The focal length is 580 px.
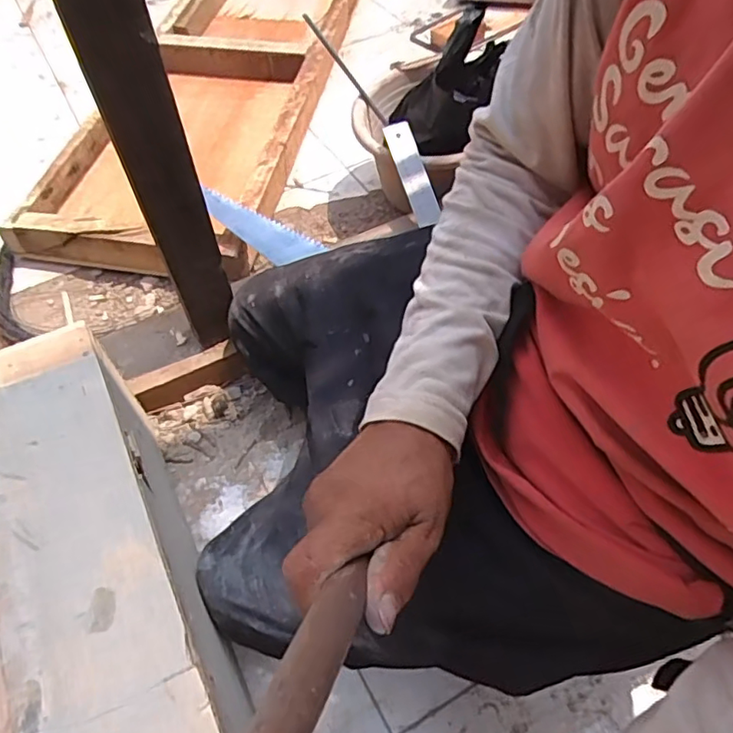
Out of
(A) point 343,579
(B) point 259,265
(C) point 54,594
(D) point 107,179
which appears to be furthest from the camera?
(D) point 107,179

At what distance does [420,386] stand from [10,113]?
126.5 cm

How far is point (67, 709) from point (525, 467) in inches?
13.53

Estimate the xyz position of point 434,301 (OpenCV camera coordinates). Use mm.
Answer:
(43, -43, 380)

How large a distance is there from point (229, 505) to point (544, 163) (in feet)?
1.68

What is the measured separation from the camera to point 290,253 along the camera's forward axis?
81.2 centimetres

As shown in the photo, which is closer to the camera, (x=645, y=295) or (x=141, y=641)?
(x=645, y=295)

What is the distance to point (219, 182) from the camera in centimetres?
106.7

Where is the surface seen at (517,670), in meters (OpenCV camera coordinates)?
(0.104, 0.212, 0.411)

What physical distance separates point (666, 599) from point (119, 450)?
0.42 m

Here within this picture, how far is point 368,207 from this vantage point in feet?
3.34

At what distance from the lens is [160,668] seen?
0.39m

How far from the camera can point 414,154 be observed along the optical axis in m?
0.85

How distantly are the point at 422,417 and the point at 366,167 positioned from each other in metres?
0.82

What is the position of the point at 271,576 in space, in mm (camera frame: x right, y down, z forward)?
(-81, 176, 477)

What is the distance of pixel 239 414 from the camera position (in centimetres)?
75.6

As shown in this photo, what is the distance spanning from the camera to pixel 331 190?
1.03 m

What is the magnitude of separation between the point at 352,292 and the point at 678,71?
365mm

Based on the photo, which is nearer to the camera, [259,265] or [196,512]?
[196,512]

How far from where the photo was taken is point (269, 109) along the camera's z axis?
1.17 m

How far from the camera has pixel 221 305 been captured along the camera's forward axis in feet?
2.30

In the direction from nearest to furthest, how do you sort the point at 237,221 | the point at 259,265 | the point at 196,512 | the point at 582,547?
the point at 582,547
the point at 196,512
the point at 237,221
the point at 259,265

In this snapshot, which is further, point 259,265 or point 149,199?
point 259,265
